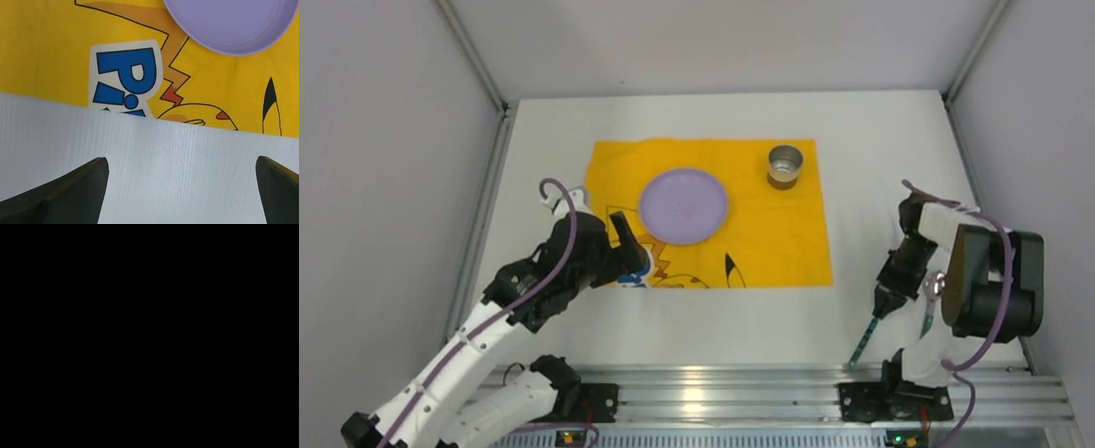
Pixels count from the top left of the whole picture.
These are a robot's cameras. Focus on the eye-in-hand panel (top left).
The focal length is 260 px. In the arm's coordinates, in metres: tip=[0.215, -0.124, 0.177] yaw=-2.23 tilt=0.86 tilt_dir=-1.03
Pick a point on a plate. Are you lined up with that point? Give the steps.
Plate: pixel (229, 5)
Where the gripper would land if lowered vertically: (128, 136)
Gap right in the picture ≈ 0.127 m
Gap up in the picture ≈ 0.159 m
Picture right, in the arm's axes = (cos(yaw), sin(yaw)) = (cos(-2.23), sin(-2.23)) = (-0.612, -0.790)
Picture up, in the arm's axes = (-sin(yaw), cos(yaw)) = (0.790, -0.612)
Move = gap right * picture right + gap up * picture up = 0.127 * (-0.612, -0.790) + 0.159 * (0.790, -0.612) = (0.048, -0.198) m
Target = tip + move = (0.215, -0.124) + (0.048, -0.198) = (0.263, -0.322) m
Length of the move = sqrt(0.048^2 + (-0.198)^2) = 0.204 m
Lined up (within 0.02 m)? 0.204 >= 0.02, so no
